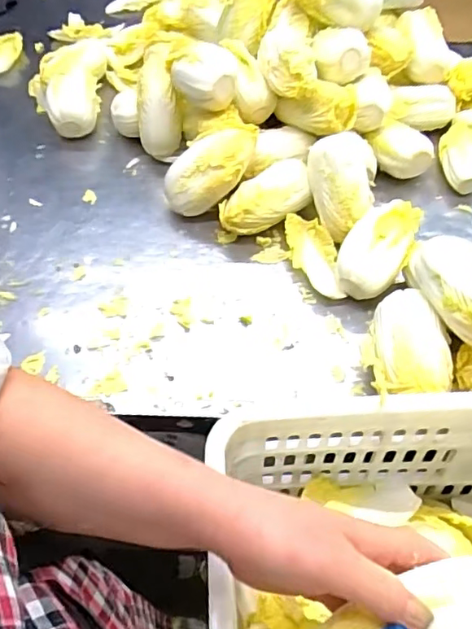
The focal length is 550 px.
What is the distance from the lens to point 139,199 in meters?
0.795

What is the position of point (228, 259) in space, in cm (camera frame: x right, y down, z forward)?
(-1.0, -7.3, 72.4)

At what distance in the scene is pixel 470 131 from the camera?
834 mm

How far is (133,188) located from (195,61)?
0.198 meters

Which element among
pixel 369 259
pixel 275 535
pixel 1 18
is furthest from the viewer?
pixel 1 18

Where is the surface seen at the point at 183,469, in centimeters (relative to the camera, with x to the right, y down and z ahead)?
(-3.2, 9.3, 33.4)

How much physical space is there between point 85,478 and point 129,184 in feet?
1.879

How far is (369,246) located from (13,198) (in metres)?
0.509

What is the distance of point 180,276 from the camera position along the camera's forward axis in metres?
0.704

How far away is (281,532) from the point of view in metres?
0.302

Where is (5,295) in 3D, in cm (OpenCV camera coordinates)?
(-28.6, -2.3, 67.8)

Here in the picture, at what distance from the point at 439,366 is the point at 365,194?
0.251m

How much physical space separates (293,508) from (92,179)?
65.1 centimetres

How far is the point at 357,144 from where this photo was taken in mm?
725

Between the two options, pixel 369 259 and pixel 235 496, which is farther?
pixel 369 259

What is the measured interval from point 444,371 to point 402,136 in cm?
43.1

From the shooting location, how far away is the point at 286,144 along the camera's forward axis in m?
0.764

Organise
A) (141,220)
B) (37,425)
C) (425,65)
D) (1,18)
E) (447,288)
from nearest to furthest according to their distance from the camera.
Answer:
(37,425)
(447,288)
(141,220)
(425,65)
(1,18)

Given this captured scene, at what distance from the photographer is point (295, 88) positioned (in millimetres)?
711

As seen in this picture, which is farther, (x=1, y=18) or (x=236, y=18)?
(x=1, y=18)

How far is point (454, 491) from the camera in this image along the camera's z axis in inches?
24.09

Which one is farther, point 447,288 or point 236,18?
point 236,18

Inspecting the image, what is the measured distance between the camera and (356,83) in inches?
30.75
